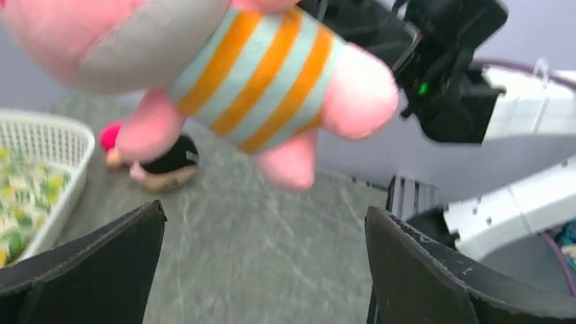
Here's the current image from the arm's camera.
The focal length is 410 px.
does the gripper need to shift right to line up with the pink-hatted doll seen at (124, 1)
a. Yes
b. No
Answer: b.
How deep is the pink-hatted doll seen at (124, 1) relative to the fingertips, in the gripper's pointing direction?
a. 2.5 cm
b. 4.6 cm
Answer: b.
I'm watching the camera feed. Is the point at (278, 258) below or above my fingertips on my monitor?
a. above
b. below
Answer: b.
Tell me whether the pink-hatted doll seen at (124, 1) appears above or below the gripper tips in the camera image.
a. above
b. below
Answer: a.
